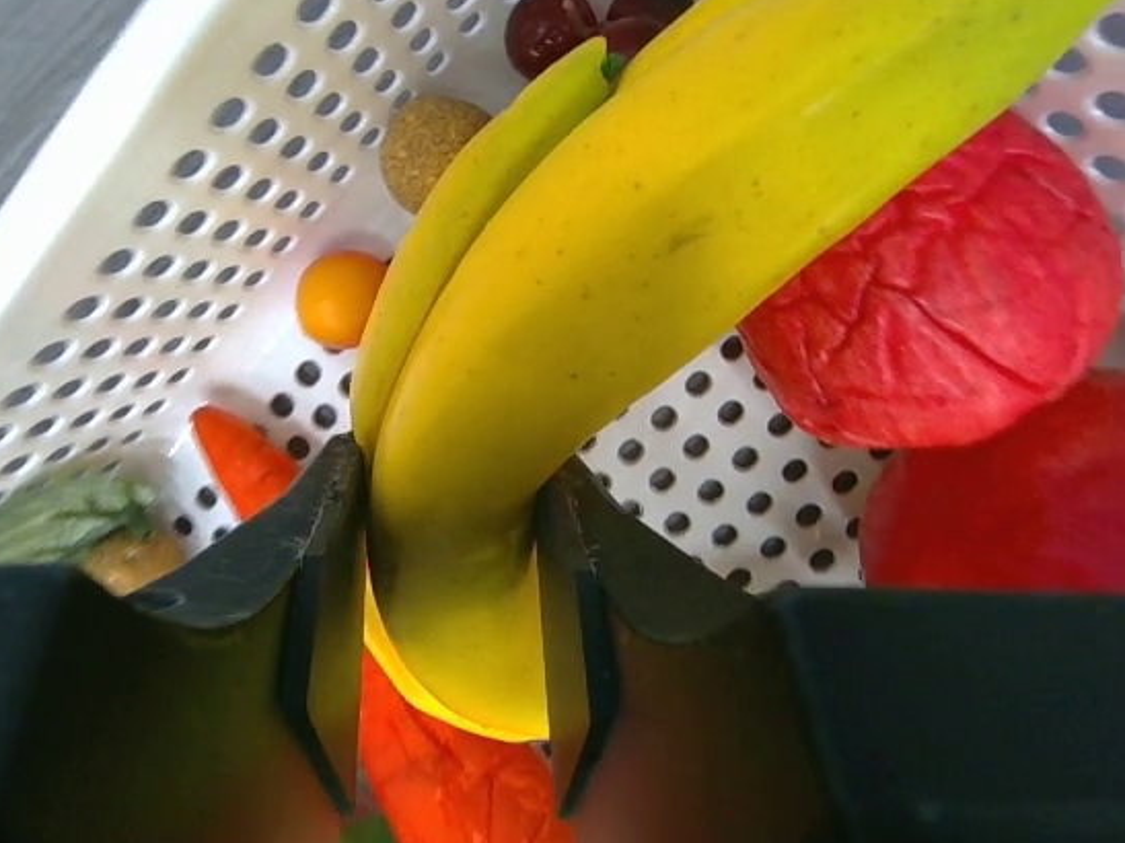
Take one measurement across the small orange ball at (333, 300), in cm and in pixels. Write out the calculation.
Actual size ≈ 2.3 cm
Edges: (318, 342), (351, 252)
Size in pixels = √((351 - 318)² + (342 - 252)²) = 96 px
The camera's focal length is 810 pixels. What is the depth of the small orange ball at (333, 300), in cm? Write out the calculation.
Distance from the camera = focal length × actual size / size in pixels = 810 × 2.3 / 96 = 19.4 cm
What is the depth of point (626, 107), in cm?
9.8
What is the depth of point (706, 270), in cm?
9.6
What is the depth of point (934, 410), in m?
0.134
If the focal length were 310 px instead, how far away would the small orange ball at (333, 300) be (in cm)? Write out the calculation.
Distance from the camera = focal length × actual size / size in pixels = 310 × 2.3 / 96 = 7.4 cm
